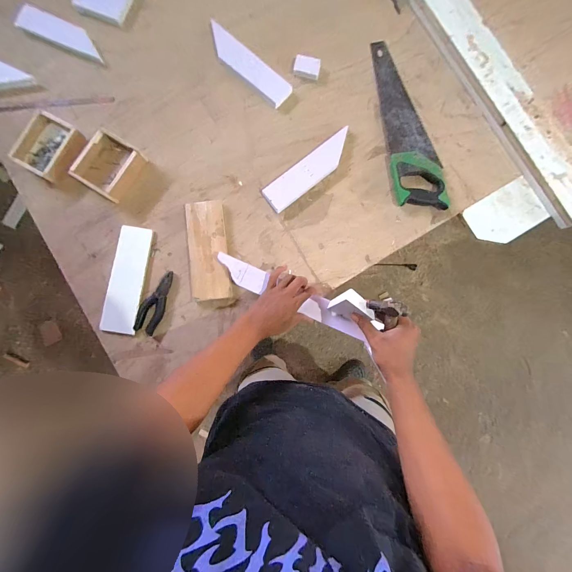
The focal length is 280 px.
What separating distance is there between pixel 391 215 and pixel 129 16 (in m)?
0.767

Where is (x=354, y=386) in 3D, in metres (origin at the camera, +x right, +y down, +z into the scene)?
(0.188, 0.275, 0.770)

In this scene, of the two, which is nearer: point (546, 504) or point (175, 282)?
point (175, 282)

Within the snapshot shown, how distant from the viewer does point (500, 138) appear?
67.3 centimetres

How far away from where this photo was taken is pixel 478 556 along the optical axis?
0.339 meters

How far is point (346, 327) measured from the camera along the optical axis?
58.6cm

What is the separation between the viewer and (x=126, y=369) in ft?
2.047

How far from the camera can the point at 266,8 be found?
0.725m

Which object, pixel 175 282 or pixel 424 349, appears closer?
pixel 175 282

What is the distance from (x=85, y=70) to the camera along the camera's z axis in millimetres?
654

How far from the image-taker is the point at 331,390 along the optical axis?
554mm

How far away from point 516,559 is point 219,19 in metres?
2.283

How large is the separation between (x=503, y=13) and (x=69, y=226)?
3.943 ft

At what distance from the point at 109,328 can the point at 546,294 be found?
188.6cm

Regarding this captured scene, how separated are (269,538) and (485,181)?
80.8 centimetres

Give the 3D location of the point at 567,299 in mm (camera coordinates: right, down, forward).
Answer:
(1421, 69, 1425)

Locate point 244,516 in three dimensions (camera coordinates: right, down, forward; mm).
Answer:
(-39, 219, 269)

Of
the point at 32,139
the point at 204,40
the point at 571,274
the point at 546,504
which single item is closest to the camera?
the point at 32,139

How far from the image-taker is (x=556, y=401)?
136.3cm

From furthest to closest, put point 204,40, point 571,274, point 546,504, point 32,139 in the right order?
point 571,274, point 546,504, point 204,40, point 32,139

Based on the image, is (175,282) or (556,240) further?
(556,240)

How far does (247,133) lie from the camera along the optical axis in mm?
669

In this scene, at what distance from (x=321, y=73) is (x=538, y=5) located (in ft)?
1.965
